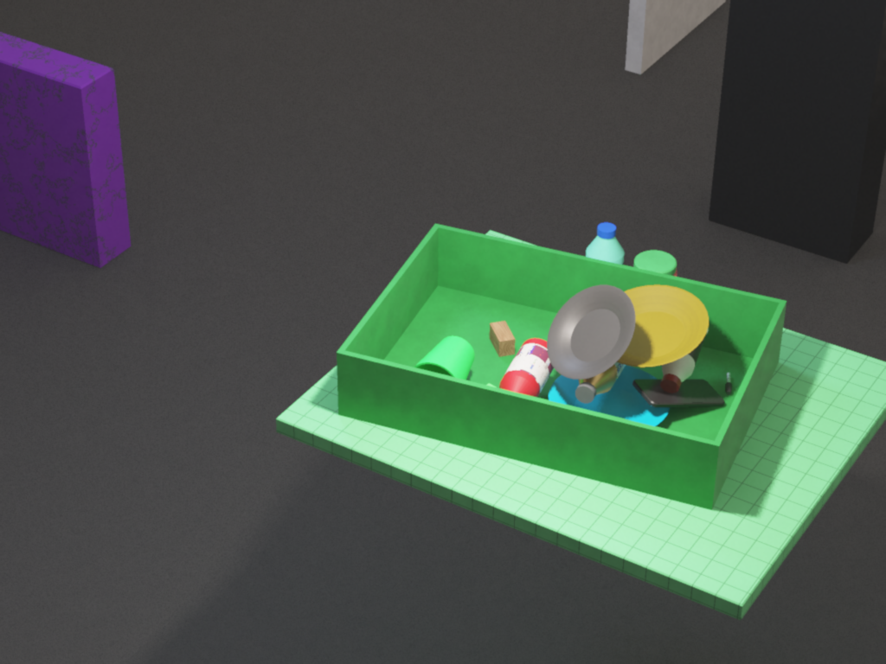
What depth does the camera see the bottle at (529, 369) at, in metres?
3.05 meters

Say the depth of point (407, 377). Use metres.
3.00 meters

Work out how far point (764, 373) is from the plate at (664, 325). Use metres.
0.17 meters

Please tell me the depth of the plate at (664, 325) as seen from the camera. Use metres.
3.12 meters

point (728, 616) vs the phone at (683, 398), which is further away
point (728, 616)

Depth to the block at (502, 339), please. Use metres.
3.21 meters

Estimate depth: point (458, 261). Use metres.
3.35 meters

